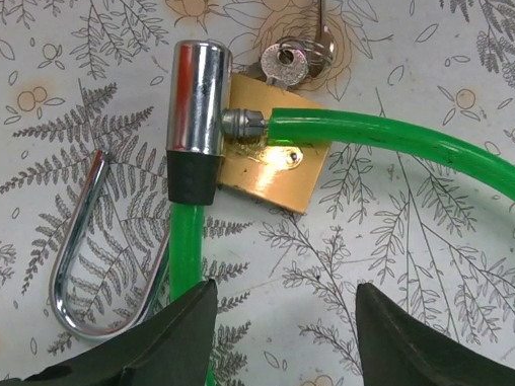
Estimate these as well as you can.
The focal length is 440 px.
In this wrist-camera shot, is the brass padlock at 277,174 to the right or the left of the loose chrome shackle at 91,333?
right

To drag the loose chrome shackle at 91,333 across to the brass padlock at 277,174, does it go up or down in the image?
up

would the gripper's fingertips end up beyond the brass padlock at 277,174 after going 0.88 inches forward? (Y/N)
N

